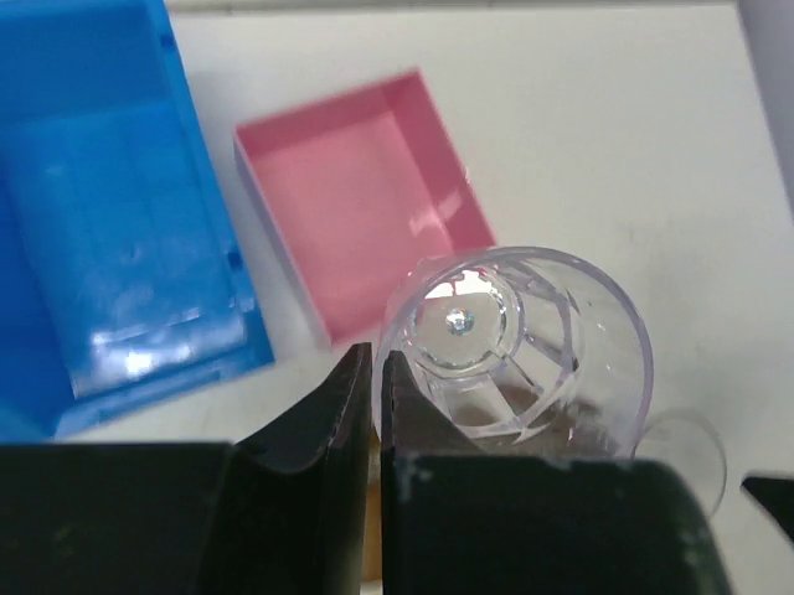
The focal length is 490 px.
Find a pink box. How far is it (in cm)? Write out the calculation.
Pixel: (356, 176)
Edges: (322, 101), (401, 279)
Span in pixels = sqrt((401 - 322)**2 + (279 - 101)**2) = 195 px
Physical span ~ 15.3 cm
Depth = focal length * physical span / span in pixels = 490 * 15.3 / 195 = 38.4 cm
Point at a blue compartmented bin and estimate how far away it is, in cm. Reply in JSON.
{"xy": [128, 303], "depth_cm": 35.9}
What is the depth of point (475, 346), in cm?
22.0
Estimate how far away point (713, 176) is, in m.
0.531
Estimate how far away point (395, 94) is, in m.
0.394
